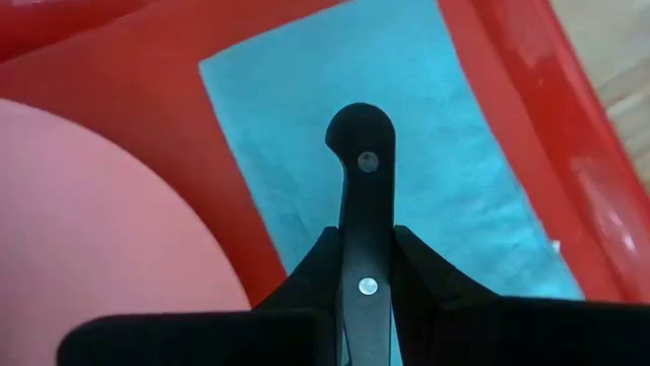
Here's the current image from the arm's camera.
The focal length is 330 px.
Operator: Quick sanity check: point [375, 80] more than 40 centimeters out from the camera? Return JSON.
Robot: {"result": false}
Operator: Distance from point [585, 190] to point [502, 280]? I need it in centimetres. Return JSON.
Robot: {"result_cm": 6.3}
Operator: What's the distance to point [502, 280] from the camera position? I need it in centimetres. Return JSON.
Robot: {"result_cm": 15.3}
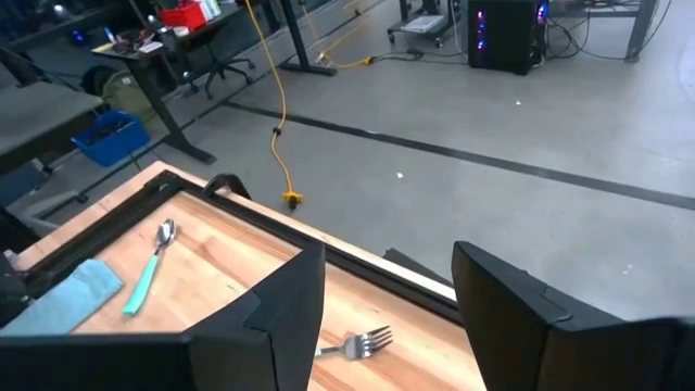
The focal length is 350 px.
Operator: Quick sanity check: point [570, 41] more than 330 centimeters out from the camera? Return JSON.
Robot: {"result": false}
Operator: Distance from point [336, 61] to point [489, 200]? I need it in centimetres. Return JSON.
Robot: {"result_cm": 233.6}
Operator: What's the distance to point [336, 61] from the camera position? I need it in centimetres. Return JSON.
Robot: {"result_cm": 343.8}
